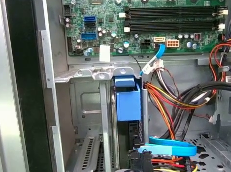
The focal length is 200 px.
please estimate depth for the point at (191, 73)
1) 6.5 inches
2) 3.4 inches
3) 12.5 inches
3) 12.5 inches
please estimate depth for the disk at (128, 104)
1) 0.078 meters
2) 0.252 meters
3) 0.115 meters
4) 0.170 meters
4) 0.170 meters
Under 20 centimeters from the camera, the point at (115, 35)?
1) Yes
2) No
2) No
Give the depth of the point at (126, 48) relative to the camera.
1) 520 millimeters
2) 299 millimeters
2) 299 millimeters
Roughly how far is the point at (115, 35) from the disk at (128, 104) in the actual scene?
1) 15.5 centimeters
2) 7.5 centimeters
1) 15.5 centimeters
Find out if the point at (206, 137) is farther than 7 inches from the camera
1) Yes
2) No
1) Yes
